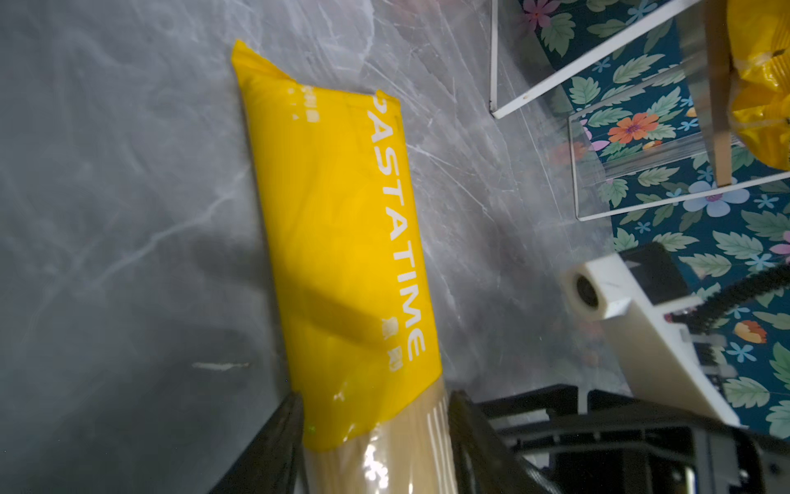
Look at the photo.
Query: What's the grasp width for the yellow pasta pack at [327, 139]? Roughly is fine.
Result: 72 millimetres
Query: For this image, determine the depth of the yellow pasta pack at [327, 139]. Roughly is fine.
Result: 117 millimetres
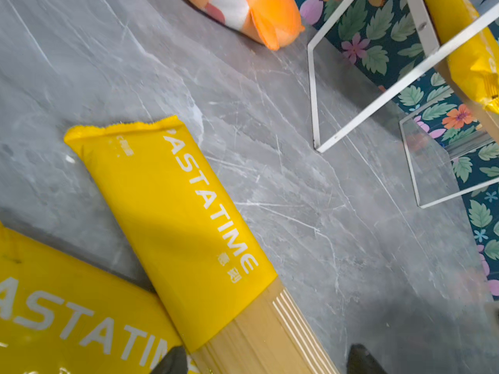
Query: What's the grasp width for the yellow PASTATIME pack at [203, 259]? Roughly is fine.
Result: 76 millimetres
Query: For this image, determine the depth of the yellow pasta pack at [478, 66]. Roughly is fine.
Result: 217 millimetres
